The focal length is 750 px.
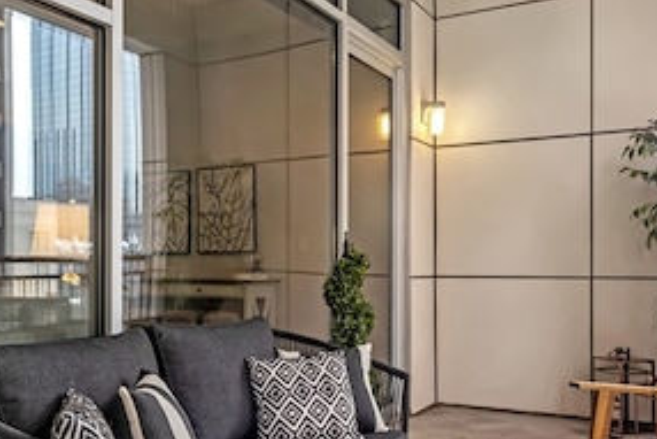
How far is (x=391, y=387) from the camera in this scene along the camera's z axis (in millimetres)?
3708

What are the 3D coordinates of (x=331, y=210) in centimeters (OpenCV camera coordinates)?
(1, -5, 462)

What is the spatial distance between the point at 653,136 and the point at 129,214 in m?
3.52

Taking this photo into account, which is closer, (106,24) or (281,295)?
(106,24)

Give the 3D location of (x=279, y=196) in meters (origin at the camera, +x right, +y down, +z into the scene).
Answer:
(-0.29, -0.12, 4.24)

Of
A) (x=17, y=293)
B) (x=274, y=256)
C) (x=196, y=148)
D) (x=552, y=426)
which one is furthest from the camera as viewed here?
(x=552, y=426)

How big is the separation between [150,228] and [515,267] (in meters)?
3.49

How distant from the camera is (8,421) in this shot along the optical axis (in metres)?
1.93

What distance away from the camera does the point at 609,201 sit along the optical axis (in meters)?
5.60

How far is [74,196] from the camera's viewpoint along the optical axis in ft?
8.93

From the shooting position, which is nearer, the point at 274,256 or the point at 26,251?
the point at 26,251

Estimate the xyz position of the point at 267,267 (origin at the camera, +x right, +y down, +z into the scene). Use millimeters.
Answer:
(-343, 269, 4099)

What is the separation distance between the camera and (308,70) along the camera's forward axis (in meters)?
4.55

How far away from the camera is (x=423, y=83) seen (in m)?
6.05

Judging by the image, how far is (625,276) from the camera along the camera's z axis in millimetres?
5516

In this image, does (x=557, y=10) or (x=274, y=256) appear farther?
(x=557, y=10)

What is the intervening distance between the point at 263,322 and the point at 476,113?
3.41 m

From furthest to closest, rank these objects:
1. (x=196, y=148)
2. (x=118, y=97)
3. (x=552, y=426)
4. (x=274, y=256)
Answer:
(x=552, y=426), (x=274, y=256), (x=196, y=148), (x=118, y=97)

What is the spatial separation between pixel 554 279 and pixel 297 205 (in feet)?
7.66

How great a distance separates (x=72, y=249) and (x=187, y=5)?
136 centimetres

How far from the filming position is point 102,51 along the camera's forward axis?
2.86 meters

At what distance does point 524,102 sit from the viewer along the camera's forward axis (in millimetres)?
5922

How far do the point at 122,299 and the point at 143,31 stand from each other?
1128 millimetres
